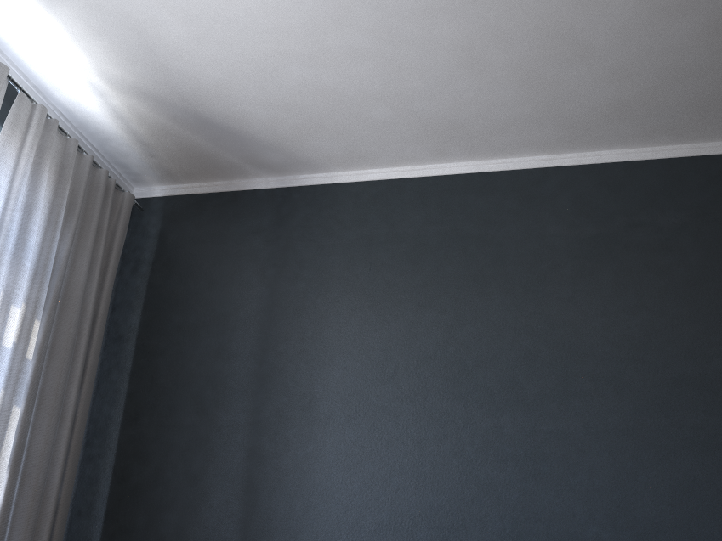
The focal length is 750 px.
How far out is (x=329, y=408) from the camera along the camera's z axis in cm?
337

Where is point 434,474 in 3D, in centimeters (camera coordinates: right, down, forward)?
(31, 85, 314)

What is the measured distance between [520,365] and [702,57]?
1.42m

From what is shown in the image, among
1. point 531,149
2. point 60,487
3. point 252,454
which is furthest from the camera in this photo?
point 531,149

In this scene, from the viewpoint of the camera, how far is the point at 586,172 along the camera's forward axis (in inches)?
140

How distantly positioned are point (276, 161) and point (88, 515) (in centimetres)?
190

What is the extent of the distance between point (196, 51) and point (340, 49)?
593 mm

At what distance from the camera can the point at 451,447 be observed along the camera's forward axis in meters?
3.17

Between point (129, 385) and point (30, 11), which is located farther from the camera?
point (129, 385)

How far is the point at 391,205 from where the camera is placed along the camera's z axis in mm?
3729

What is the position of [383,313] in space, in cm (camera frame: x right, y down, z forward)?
(11, 20, 350)

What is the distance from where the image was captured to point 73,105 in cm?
346

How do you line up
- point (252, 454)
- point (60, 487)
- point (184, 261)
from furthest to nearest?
point (184, 261) → point (252, 454) → point (60, 487)

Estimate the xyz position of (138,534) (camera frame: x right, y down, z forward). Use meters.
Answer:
(-0.99, 1.18, 3.32)

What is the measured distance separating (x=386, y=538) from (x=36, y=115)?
2237mm

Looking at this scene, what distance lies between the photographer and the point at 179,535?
10.7 ft

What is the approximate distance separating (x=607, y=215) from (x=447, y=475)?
1.38 meters

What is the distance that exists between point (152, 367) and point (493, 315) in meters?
1.66

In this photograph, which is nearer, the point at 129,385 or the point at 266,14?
the point at 266,14

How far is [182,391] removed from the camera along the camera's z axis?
3.57 m

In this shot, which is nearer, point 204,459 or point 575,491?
point 575,491

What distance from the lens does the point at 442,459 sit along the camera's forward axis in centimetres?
316

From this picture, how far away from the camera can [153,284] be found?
3.86 metres
